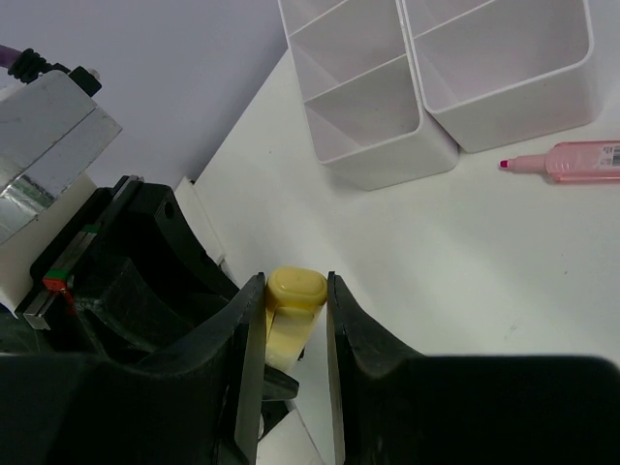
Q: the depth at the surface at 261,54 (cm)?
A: roughly 51.6 cm
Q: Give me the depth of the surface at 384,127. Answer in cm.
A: roughly 33.1 cm
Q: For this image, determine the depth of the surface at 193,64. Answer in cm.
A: roughly 48.4 cm
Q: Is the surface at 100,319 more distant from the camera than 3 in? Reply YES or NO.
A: YES
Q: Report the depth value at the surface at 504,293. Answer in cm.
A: roughly 26.2 cm
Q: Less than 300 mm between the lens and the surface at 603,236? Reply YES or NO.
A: YES
